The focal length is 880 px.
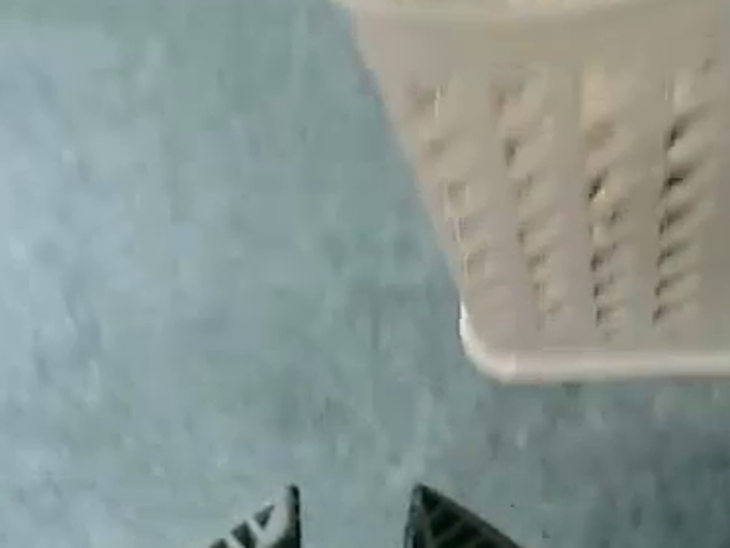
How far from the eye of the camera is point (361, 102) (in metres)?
0.33

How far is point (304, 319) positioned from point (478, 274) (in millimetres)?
83

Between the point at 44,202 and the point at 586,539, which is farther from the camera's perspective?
the point at 44,202

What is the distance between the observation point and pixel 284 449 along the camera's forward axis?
26.7 cm

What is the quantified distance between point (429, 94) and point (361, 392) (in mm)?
126

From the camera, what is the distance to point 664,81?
0.510 feet

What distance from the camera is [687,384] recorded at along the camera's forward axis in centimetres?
24.4

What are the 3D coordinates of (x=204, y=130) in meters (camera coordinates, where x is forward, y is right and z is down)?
(0.341, -0.060, -0.054)

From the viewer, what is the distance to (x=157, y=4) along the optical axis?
0.38 meters

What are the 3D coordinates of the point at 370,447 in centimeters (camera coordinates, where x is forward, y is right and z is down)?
(26.0, 0.2, 5.2)

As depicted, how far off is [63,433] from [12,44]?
0.611ft

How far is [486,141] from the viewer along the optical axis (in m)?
0.18

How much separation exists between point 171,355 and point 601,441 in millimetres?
142

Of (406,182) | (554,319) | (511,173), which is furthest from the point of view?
(406,182)

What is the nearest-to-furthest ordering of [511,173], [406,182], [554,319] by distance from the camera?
[511,173]
[554,319]
[406,182]

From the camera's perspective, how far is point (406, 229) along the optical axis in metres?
0.29

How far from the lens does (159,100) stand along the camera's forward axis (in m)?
0.35

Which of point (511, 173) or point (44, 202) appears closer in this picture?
point (511, 173)

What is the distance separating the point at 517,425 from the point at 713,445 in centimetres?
5.3

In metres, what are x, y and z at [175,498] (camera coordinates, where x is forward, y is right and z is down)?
(0.269, -0.059, 0.069)

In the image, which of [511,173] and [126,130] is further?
[126,130]

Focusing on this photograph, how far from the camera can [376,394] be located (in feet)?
0.88

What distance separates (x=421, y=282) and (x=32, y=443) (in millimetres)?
140
